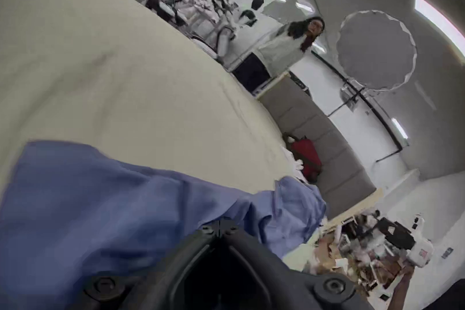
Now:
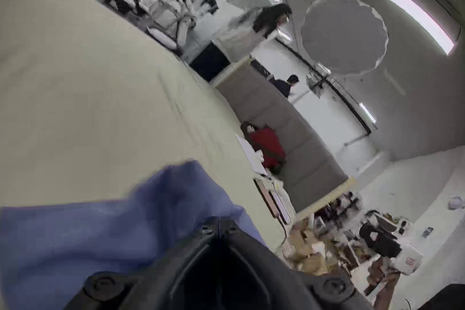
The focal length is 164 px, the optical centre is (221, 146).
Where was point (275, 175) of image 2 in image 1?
[312, 183]
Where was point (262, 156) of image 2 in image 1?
[301, 164]
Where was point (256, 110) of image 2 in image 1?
[296, 122]
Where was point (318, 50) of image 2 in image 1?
[353, 65]
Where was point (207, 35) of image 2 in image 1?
[246, 46]
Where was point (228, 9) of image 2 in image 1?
[265, 22]
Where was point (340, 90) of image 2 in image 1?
[373, 104]
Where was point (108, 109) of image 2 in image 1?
[204, 111]
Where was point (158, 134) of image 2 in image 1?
[235, 134]
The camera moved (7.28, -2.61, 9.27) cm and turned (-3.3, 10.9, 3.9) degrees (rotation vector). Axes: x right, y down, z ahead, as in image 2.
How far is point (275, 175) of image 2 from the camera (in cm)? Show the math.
Same point in image 1: (312, 183)
Lens distortion: too large to triangulate
Depth by eye ≈ 87.8 cm
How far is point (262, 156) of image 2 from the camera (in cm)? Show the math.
Same point in image 1: (301, 164)
Lens distortion: too large to triangulate
Depth by eye ≈ 79.4 cm
